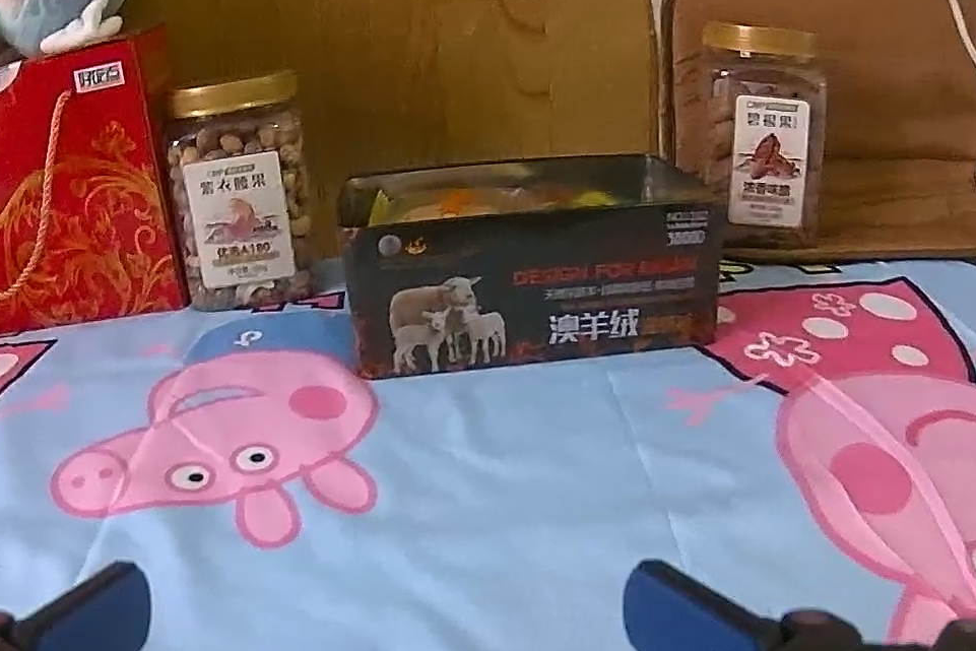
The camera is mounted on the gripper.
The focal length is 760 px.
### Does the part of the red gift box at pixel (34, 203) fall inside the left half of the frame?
yes

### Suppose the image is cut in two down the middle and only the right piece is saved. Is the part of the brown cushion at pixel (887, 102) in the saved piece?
yes

